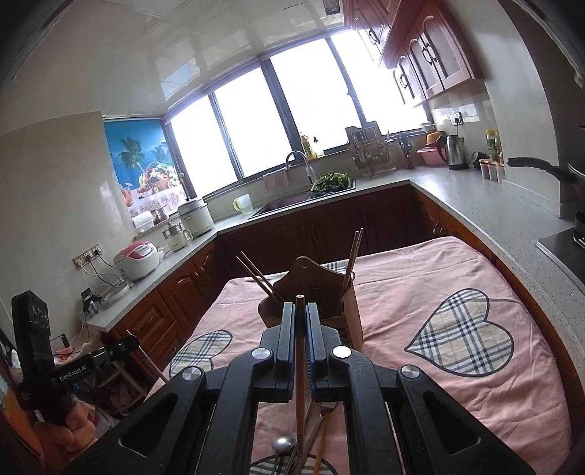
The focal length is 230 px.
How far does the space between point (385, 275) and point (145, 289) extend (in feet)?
3.712

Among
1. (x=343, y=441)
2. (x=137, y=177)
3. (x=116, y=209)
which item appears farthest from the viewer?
(x=137, y=177)

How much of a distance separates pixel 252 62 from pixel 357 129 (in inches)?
51.16

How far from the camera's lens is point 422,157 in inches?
55.79

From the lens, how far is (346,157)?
169.9cm

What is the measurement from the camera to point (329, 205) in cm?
137.9

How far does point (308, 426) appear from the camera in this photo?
25.5cm

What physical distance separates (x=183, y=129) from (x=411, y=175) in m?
2.381

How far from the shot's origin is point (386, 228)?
1350 millimetres

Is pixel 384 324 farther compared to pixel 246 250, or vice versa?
pixel 246 250

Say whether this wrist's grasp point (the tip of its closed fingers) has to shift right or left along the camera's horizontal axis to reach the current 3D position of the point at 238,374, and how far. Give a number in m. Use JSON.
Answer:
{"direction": "left", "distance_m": 0.020}

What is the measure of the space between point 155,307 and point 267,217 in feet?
3.009

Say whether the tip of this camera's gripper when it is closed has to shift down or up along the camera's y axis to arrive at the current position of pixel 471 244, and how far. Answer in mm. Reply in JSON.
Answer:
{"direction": "up", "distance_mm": 55}

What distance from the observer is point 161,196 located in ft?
6.405

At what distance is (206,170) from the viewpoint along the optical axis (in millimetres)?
2255

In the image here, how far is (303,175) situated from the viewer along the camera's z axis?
6.048ft

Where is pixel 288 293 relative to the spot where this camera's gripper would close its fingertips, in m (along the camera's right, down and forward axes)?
(-0.017, 0.039, 0.260)

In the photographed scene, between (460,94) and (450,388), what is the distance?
1381 millimetres

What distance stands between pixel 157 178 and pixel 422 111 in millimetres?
2640

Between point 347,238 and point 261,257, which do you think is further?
point 261,257

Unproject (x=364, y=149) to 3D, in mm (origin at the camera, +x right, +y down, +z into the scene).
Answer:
(496, -747, 1502)

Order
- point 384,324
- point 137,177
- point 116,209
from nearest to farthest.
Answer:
point 384,324, point 116,209, point 137,177

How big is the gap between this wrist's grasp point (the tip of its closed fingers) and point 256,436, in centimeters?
28.6

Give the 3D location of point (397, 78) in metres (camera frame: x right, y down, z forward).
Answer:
(0.778, -1.340, 1.236)

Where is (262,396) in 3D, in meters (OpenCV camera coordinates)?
(-0.011, 0.048, 0.062)

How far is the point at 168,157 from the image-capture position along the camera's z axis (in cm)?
207.5

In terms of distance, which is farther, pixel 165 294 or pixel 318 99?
pixel 318 99
